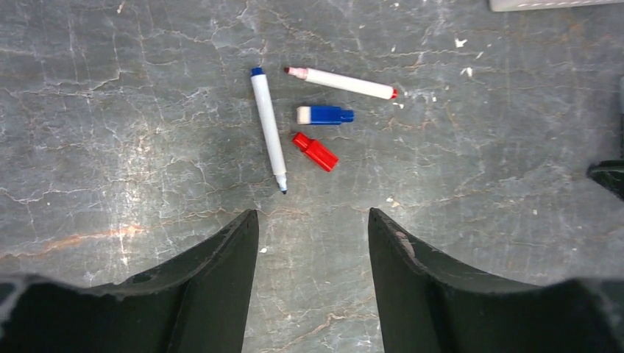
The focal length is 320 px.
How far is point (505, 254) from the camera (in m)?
0.31
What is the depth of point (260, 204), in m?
0.22
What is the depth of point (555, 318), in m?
0.04
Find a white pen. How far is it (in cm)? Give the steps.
Location: (258, 77)
Edges: (256, 67), (285, 193)
Apparent size = √((285 − 256)² + (193 − 67)²) = 129 px
Physical size ≈ 8.6 cm
Depth = focal length × physical size ÷ apparent size = 320 × 8.6 ÷ 129 = 21.3 cm
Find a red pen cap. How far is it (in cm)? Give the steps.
Location: (308, 145)
Edges: (296, 135), (334, 166)
Apparent size = √((334 − 296)² + (166 − 135)²) = 49 px
Physical size ≈ 3.4 cm
Depth = focal length × physical size ÷ apparent size = 320 × 3.4 ÷ 49 = 22.2 cm
